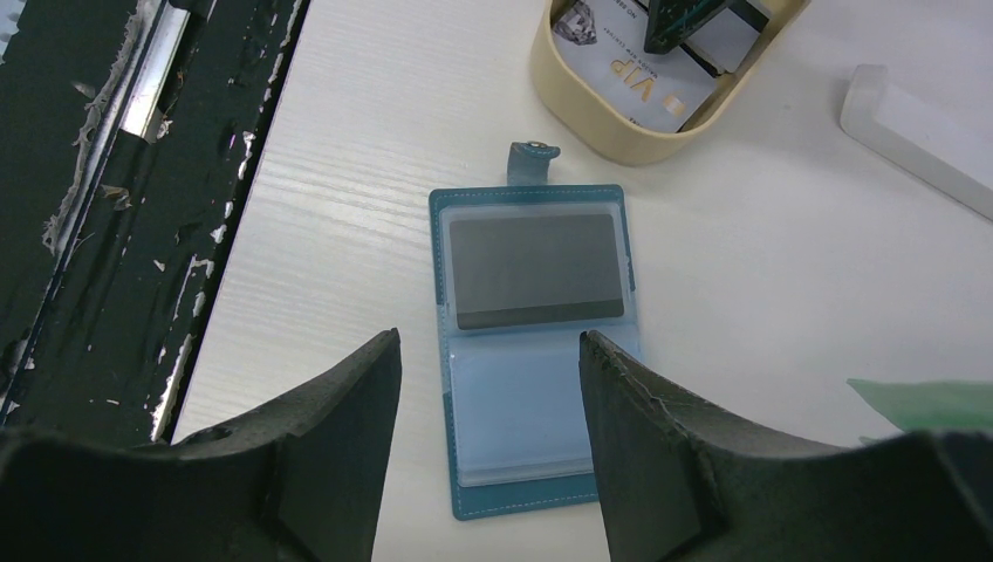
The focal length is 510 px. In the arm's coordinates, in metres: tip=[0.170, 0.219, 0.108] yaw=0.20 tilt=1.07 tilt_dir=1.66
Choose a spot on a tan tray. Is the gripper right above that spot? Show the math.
Tan tray: at (632, 145)
Where the gripper would land: (453, 352)
Offset right in the picture ~ 0.091 m
Offset up in the picture ~ 0.106 m
Picture right, in the arm's axes = (cos(yaw), sin(yaw)) = (cos(0.20), sin(0.20)) = (0.980, 0.199)
Picture up, in the arm's axes = (-sin(yaw), cos(yaw)) = (-0.199, 0.980)
Move = offset right * picture right + offset up * picture up = 0.091 * (0.980, 0.199) + 0.106 * (-0.199, 0.980) = (0.068, 0.122) m
New position = tip + move = (0.170, 0.219) + (0.068, 0.122) = (0.238, 0.341) m
Distance to move = sqrt(0.068**2 + 0.122**2) = 0.140 m
Lined up (within 0.02 m)? 0.140 >= 0.02, so no
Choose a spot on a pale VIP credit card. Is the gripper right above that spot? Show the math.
Pale VIP credit card: at (656, 87)
Where the gripper would land: (453, 352)
Offset right in the picture ~ 0.107 m
Offset up in the picture ~ 0.142 m
Picture right, in the arm's axes = (cos(yaw), sin(yaw)) = (cos(0.20), sin(0.20)) = (0.980, 0.199)
Picture up, in the arm's axes = (-sin(yaw), cos(yaw)) = (-0.199, 0.980)
Move = offset right * picture right + offset up * picture up = 0.107 * (0.980, 0.199) + 0.142 * (-0.199, 0.980) = (0.077, 0.160) m
New position = tip + move = (0.170, 0.219) + (0.077, 0.160) = (0.247, 0.379) m
Distance to move = sqrt(0.077**2 + 0.160**2) = 0.178 m
Lined up (within 0.02 m)? 0.178 >= 0.02, so no
